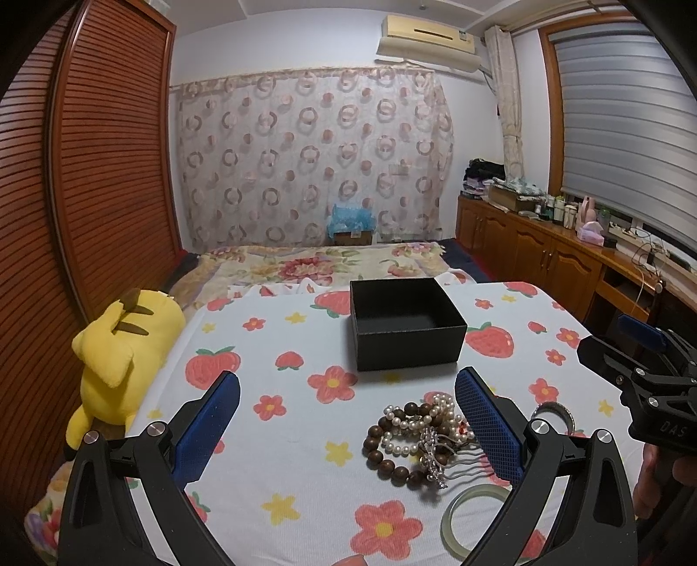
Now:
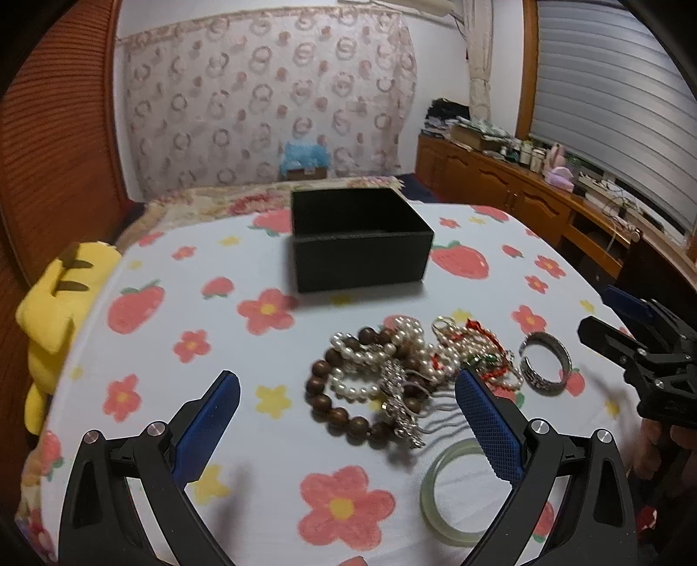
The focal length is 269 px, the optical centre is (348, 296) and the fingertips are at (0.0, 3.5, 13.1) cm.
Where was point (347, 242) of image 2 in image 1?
[398, 335]
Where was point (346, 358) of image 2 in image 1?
[394, 425]
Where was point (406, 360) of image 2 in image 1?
[439, 427]
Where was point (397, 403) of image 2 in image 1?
[430, 457]
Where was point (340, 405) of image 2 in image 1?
[388, 458]
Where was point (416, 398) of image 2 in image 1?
[444, 454]
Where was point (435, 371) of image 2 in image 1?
[460, 435]
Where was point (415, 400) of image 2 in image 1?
[443, 456]
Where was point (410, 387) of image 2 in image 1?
[440, 446]
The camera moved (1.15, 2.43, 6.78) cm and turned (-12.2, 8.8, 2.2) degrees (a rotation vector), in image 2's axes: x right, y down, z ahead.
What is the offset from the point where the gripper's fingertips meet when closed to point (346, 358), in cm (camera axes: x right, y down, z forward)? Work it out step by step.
Same point in image 1: (394, 425)
Lens distortion: small
Without the rotation = (394, 425) rotated by (12.2, -8.8, -2.2) degrees = (354, 358)
Shift in x = 354 − 346 = 8 px, too small to triangulate
Depth by eye ≈ 18.2 cm
Right of the camera = (x − centre x) × depth ÷ focal length = (346 − 348) × 18.2 ÷ 269 = -0.1 cm
Down from the camera = (y − centre y) × depth ÷ focal length = (358 − 296) × 18.2 ÷ 269 = 4.2 cm
Offset = (right, down, depth) − fingertips = (-0.1, 4.2, 18.2) − (0.0, 3.5, 13.1) = (-0.1, 0.7, 5.1) cm
Would closing now pinch that exact spot? no
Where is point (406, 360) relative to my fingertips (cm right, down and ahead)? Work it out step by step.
Same point in image 1: (439, 427)
Lens distortion: too large to triangulate
Depth by eye ≈ 18.1 cm
Right of the camera ≈ 4.1 cm
Down from the camera ≈ 4.5 cm
Offset = (right, down, depth) − fingertips = (4.1, 4.5, 18.1) − (0.0, 3.5, 13.1) = (4.1, 1.0, 5.0) cm
Would closing now pinch that exact spot? no
